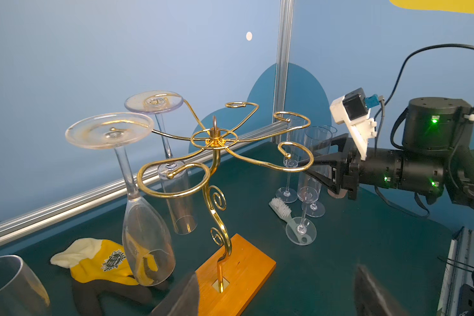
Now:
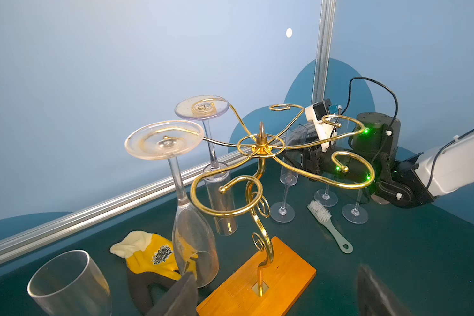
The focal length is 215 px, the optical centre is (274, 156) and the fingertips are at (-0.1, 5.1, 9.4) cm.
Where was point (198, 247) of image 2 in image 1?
[152, 246]
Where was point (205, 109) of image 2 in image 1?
[157, 104]
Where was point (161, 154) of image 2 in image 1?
[106, 143]
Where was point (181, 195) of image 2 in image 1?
[131, 189]
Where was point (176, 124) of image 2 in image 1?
[124, 117]
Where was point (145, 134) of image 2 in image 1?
[90, 126]
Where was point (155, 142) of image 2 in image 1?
[101, 133]
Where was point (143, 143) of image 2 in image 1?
[87, 134]
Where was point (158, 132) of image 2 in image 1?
[104, 124]
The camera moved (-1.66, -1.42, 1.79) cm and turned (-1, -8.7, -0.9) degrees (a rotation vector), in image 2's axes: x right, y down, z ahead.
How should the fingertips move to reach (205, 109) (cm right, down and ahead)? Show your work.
Same point in image 1: (157, 104)
Lens distortion: small
Without the rotation = (157, 104) rotated by (1, 8.7, 0.9) degrees = (197, 102)
Parallax in x = 197 - 205 = -8 px, too small to triangulate
Estimated depth: about 28.3 cm
Right of the camera: about -9.2 cm
Down from the camera: about -5.7 cm
Offset = (right, down, depth) - fingertips = (-9.2, -5.7, 28.3) - (-0.1, 5.1, 9.4) = (-9.1, -10.8, 18.9) cm
Between the fingers? no
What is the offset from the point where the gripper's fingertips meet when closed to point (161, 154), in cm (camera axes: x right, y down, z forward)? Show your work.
Same point in image 1: (106, 143)
Lens distortion: small
Without the rotation = (106, 143) rotated by (1, 8.7, 0.9) degrees = (153, 139)
Parallax in y = 139 - 154 = -15 px
Pixels from centre = 139 - 156 = -17 px
Depth = (focal length * move down - pixels from centre * move ahead) / parallax = (215 * (-1.42) - (-17) * 1.79) / (-15) = (-305.3 - (-30.43)) / (-15) = -274.87 / (-15) = 18.3 cm
Right of the camera = (x - centre x) * depth / focal length = (161 - 274) * 18.3 / 215 = -9.6 cm
Down from the camera = (y - centre y) * depth / focal length = (154 - 156) * 18.3 / 215 = -0.2 cm
Offset = (right, down, depth) - fingertips = (-9.6, -0.2, 18.3) - (-0.1, 5.1, 9.4) = (-9.5, -5.3, 8.9) cm
Between the fingers? no
